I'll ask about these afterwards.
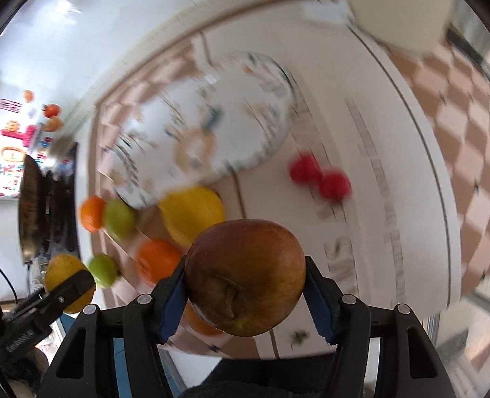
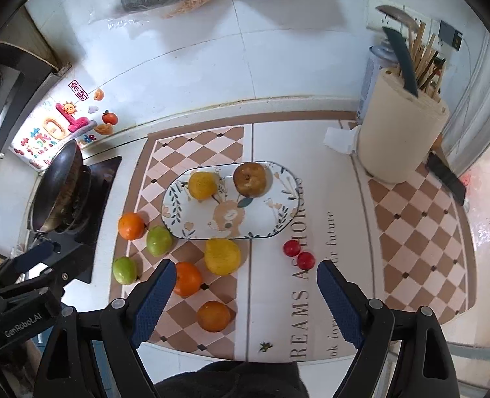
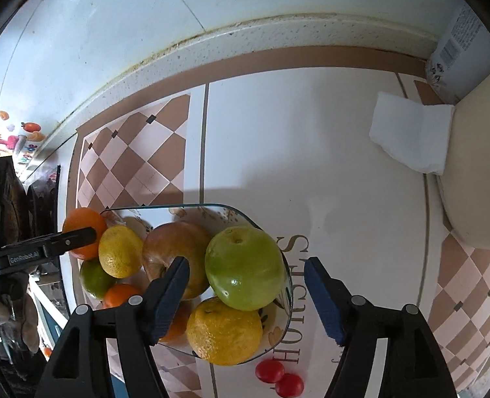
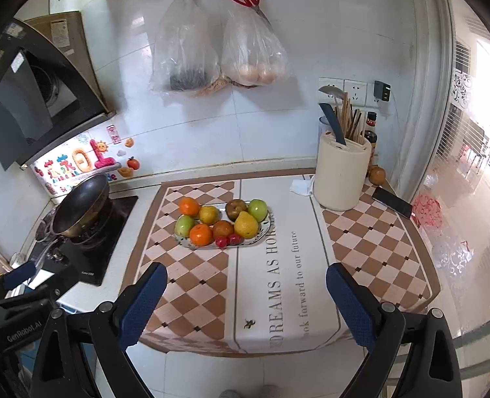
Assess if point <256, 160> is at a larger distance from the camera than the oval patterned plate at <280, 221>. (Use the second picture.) yes
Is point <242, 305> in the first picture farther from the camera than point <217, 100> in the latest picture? no
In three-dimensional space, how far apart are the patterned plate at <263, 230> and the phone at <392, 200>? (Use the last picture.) 456 millimetres
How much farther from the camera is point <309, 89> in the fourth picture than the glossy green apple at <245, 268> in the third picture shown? 423 millimetres
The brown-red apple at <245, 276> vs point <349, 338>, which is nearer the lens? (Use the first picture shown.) point <349, 338>
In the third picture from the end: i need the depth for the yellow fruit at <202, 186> 369 millimetres
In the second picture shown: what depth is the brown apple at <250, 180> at 346 millimetres
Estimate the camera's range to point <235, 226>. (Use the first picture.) 87 millimetres
